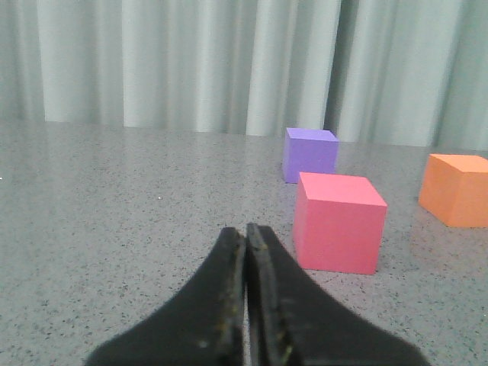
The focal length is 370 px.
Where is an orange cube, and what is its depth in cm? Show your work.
Location: (457, 190)
Edge pixels: (453, 154), (453, 226)
Size in the image = 226 − 154 = 72 px
True size ≈ 8.2 cm
Distance = focal length × true size ÷ size in the image = 370 × 8.2 ÷ 72 = 42.1 cm
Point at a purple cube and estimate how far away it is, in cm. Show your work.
Location: (309, 155)
Edge pixels: (284, 155), (337, 155)
Size in the image = 337 − 284 = 53 px
True size ≈ 6.7 cm
Distance = focal length × true size ÷ size in the image = 370 × 6.7 ÷ 53 = 46.8 cm
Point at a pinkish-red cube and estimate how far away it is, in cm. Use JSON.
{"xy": [337, 221], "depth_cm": 28.5}
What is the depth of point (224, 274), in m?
0.087
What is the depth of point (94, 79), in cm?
69.9
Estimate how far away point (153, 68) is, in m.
0.684
